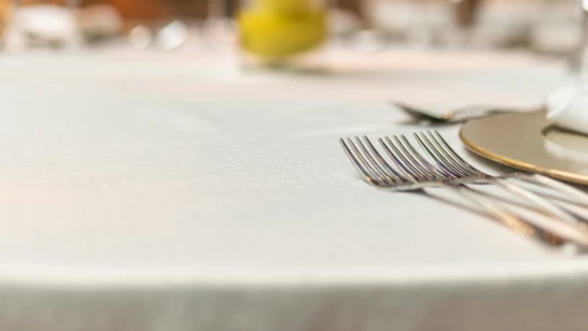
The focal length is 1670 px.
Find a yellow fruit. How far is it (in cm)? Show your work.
Location: (281, 31)
Endpoints: (240, 33), (326, 30)
Size in the image = √((326 − 240)² + (33 − 30)²) = 86 px
Real size ≈ 8.9 cm
Depth = focal length × real size ÷ size in the image = 1670 × 8.9 ÷ 86 = 172.8 cm
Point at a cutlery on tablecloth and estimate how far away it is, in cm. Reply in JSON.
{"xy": [556, 189], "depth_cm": 106.8}
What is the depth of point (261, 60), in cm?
172.1
